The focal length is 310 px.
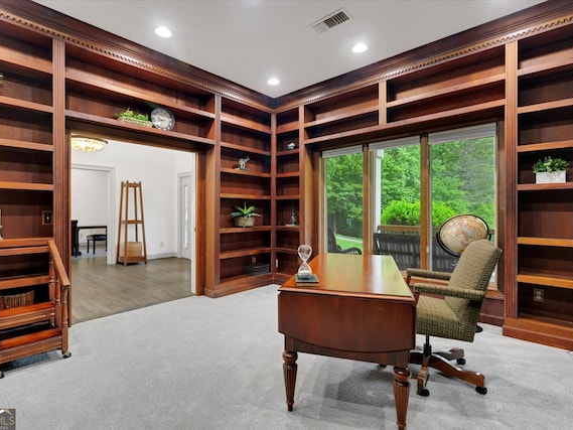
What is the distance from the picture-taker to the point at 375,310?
1585 mm

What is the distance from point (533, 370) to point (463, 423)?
1.06 meters

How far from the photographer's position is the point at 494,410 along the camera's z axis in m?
1.91

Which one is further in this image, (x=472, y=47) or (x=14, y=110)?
(x=472, y=47)

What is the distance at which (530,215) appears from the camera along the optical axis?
3.16 meters

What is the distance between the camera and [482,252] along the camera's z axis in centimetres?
219

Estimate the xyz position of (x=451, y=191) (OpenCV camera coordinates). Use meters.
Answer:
(1.95, -0.27, 3.79)

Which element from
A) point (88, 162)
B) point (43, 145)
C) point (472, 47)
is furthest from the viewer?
point (88, 162)

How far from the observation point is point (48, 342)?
2394 mm

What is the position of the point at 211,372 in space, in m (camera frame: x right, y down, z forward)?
(-0.56, 1.17, 2.29)

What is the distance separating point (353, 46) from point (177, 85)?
218cm

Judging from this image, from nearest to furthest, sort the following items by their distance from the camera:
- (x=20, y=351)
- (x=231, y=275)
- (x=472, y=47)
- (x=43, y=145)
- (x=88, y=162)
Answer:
1. (x=20, y=351)
2. (x=43, y=145)
3. (x=472, y=47)
4. (x=231, y=275)
5. (x=88, y=162)

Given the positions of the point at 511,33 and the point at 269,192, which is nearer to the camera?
the point at 511,33

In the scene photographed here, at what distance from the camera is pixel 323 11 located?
2.87m

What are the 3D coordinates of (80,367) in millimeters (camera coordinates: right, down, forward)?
(-1584, 1165, 2324)

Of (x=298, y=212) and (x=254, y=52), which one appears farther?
(x=298, y=212)

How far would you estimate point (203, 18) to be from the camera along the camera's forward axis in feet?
9.55

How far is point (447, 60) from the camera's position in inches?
136

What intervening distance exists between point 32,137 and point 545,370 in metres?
4.78

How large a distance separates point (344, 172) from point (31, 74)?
12.7ft

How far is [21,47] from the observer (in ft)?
9.35

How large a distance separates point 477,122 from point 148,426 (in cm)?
405

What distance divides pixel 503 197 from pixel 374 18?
224cm
